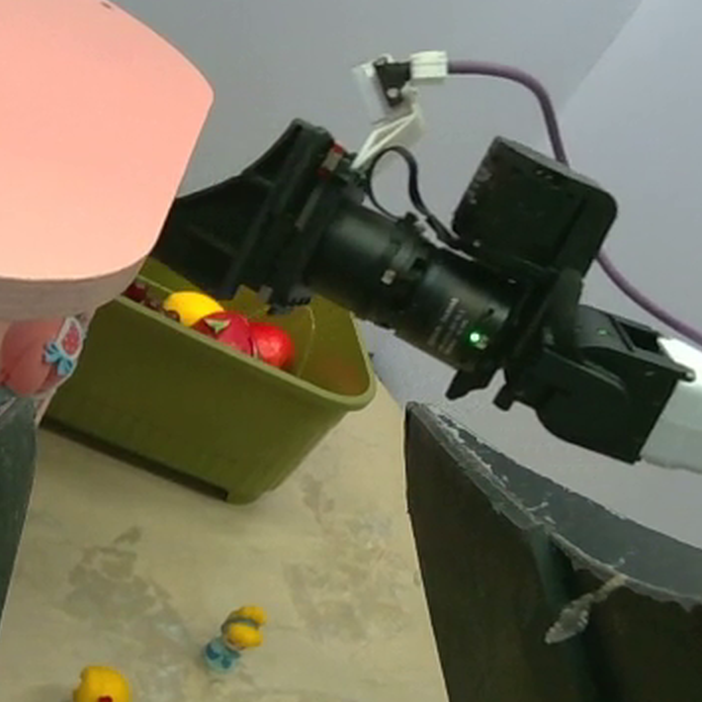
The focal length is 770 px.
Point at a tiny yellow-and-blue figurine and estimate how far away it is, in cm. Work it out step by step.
Position in the image: (240, 633)
Opposite edges: (206, 662), (263, 613)
Size in pixels = sqrt((263 - 206)**2 + (662 - 613)**2) = 75 px
Actual size ~ 5.9 cm
Distance from the camera = focal length * actual size / size in pixels = 770 * 5.9 / 75 = 60.6 cm
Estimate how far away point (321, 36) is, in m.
0.88
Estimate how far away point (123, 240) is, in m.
0.25
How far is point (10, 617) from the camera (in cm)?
52.8
